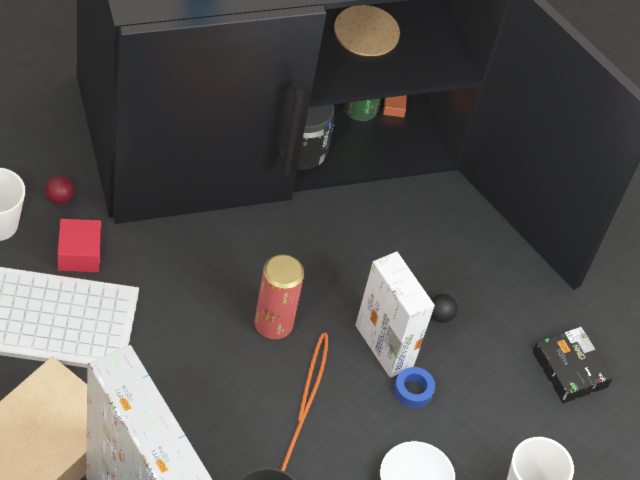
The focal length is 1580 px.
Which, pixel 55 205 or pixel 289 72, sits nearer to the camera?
pixel 289 72

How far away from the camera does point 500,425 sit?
2105mm

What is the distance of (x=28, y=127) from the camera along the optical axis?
7.521ft

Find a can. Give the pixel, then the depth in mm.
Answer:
(278, 296), 2047 mm

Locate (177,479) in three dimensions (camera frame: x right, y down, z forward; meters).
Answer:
(-0.152, 0.256, 1.686)

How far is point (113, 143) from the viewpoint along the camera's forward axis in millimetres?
2084

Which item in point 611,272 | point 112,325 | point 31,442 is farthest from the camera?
point 611,272

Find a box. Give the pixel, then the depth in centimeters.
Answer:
[394,314], 203.8 centimeters

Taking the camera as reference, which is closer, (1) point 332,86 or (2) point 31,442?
(2) point 31,442

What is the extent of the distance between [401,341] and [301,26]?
0.427 meters

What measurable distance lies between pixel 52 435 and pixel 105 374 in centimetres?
23.5

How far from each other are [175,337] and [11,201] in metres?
0.303

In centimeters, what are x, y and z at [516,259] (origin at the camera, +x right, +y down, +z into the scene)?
(28.3, 2.8, 226.7)

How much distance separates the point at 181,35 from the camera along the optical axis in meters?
1.922

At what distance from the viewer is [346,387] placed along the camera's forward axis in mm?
2108

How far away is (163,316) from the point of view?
2136 millimetres

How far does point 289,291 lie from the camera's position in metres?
2.039

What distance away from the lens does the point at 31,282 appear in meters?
2.121

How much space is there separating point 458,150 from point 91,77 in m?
0.543
